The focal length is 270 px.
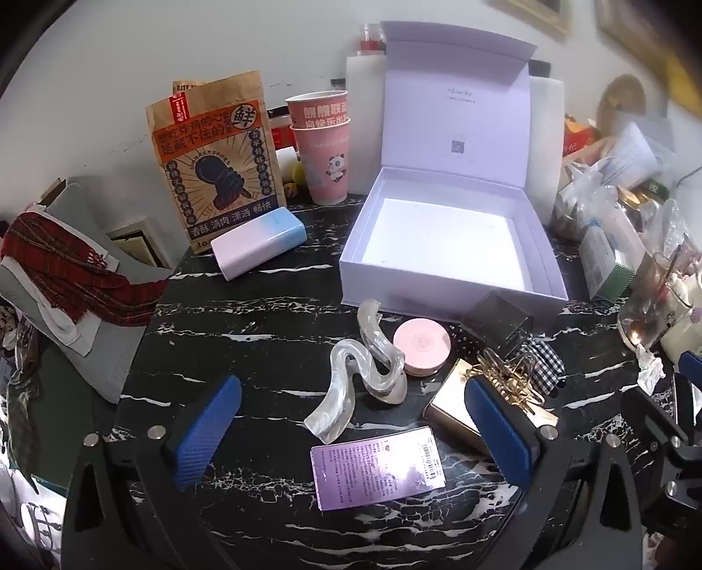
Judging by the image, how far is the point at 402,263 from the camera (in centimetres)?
31.1

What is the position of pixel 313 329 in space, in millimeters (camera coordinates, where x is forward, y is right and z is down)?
(264, -36, 33)

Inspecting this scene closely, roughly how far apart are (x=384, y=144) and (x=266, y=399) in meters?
0.370

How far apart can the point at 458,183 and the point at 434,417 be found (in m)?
0.328

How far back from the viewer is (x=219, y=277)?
32.4 cm

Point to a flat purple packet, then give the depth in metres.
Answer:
(377, 467), 0.162 metres

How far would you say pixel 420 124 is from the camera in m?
0.326

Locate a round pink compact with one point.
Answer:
[421, 345]

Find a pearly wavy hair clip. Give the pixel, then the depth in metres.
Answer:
[340,387], 0.187 metres

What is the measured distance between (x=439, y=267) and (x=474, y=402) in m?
0.229

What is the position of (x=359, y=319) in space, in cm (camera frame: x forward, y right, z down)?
(22.6, 0.8, 1.9)

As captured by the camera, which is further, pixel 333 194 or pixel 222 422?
pixel 333 194

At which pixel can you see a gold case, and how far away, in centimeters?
(456, 408), 16.6 centimeters

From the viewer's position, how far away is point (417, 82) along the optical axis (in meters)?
0.294

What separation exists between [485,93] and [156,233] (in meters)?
0.998

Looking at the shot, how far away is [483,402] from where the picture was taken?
0.088 metres

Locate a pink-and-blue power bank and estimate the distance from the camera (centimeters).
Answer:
(259, 244), 31.2 centimeters

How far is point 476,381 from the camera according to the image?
0.316 ft

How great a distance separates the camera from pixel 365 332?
0.710 ft

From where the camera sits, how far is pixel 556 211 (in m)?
0.316

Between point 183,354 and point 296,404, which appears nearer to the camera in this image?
point 296,404

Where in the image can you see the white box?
(452, 246)

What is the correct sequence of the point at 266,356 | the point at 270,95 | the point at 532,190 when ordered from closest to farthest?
the point at 266,356, the point at 532,190, the point at 270,95
